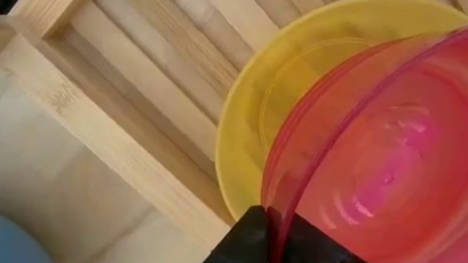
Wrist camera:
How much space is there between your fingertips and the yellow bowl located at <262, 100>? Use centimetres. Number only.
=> 7.2
